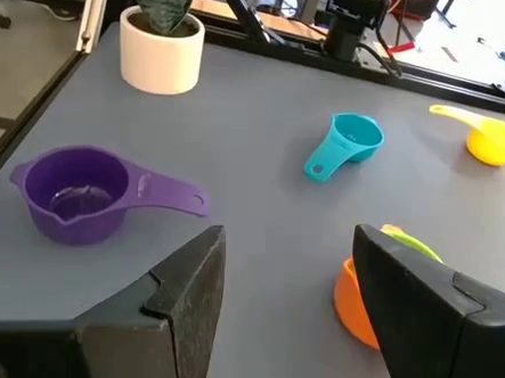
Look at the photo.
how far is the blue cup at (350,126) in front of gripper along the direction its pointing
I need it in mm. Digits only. 372
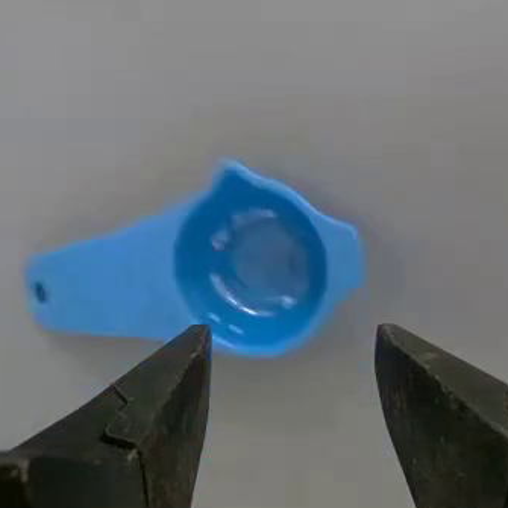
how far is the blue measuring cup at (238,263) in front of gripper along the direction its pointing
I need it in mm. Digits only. 61
